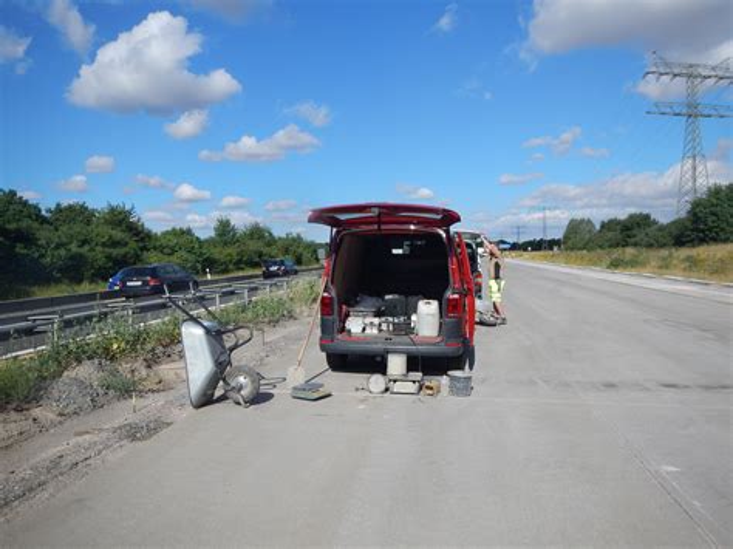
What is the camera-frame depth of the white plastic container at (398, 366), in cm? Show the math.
Opposite edges: (396, 352), (396, 377)
True size parallel to the image plane ≈ 29.9 cm
Size in pixels = 377 - 352 = 25 px
Focal length ≈ 650 px
Distance = focal length × true size / size in pixels = 650 × 29.9 / 25 = 777.4 cm
